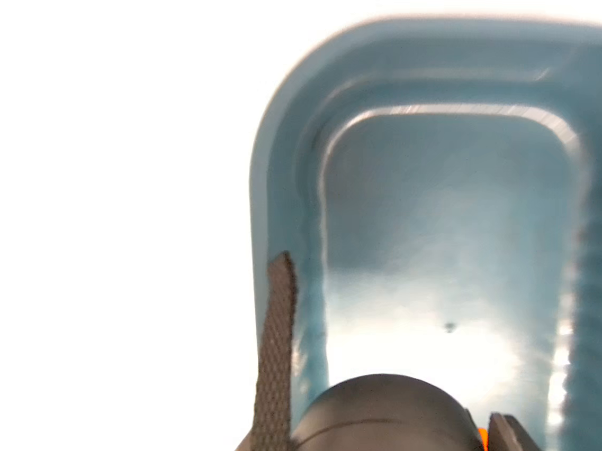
What's the as-the-crow-flies distance from pixel (40, 91) to pixel (560, 269) in cm? Number only. Answer: 26.1
What depth does the camera see pixel (388, 151) at in cm? Number only. Answer: 16.6
How far is pixel (560, 269) from me, looking through this camera in cm? Number only. Answer: 16.9
Next, the distance between pixel (33, 286) and pixel (388, 151). Give it in cm. Number only. Answer: 17.8
How much extra depth does pixel (40, 91) have over pixel (305, 428) in cm? Number only. Answer: 10.1
How much is the distance from pixel (474, 291) to pixel (14, 419) in cm? Number only. Answer: 24.1
What's the range from the camera to pixel (474, 291) in cm? Number only. Answer: 17.4
